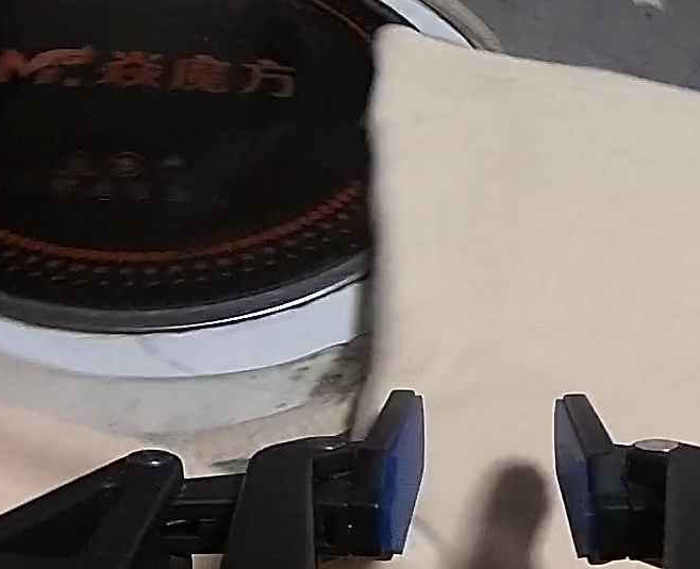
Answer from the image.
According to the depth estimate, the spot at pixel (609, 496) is 0.098 m from the camera.
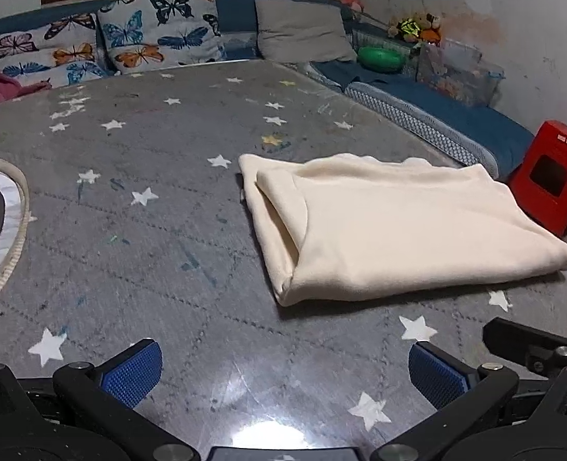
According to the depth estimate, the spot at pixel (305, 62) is 1.999 m from the camera.
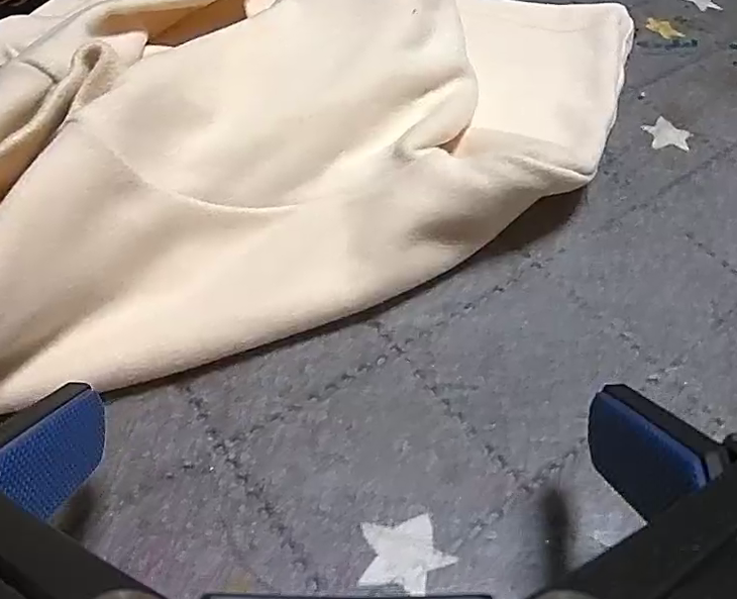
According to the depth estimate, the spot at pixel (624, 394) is 0.126 m from the camera.
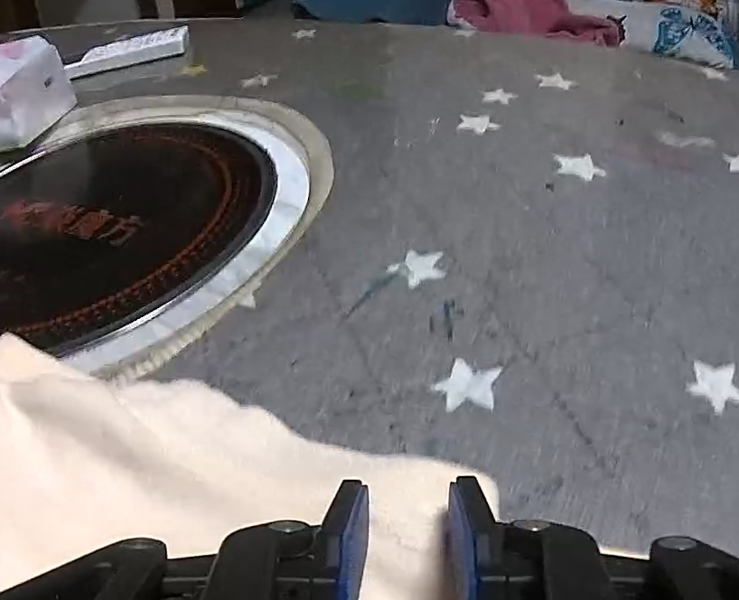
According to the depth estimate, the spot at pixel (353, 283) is 0.274 m from the camera.
